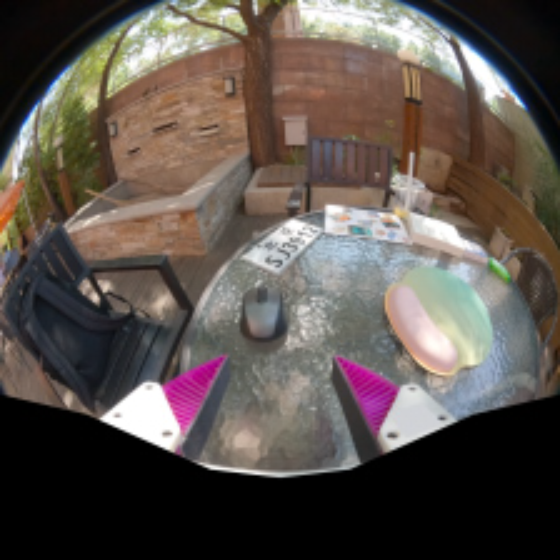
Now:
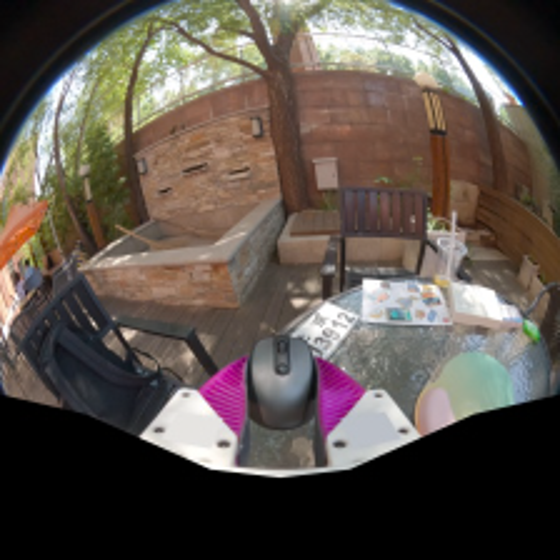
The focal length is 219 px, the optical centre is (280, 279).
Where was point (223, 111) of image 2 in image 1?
[198, 72]
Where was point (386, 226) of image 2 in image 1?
[351, 174]
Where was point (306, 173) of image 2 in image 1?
[275, 130]
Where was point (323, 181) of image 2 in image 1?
[292, 137]
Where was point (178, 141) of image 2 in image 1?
[150, 102]
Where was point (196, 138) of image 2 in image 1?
[168, 98]
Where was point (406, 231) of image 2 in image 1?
[370, 180]
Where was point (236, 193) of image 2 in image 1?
[204, 149]
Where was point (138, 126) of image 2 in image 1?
[112, 93]
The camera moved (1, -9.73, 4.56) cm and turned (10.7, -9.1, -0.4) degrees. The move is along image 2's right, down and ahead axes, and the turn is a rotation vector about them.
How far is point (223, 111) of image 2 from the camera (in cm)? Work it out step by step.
Match in image 1: (198, 72)
Lens distortion: too large to triangulate
Estimated depth ≈ 257.1 cm
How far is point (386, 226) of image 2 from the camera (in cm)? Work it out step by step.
Match in image 1: (351, 174)
Lens distortion: too large to triangulate
Estimated depth ≈ 101.2 cm
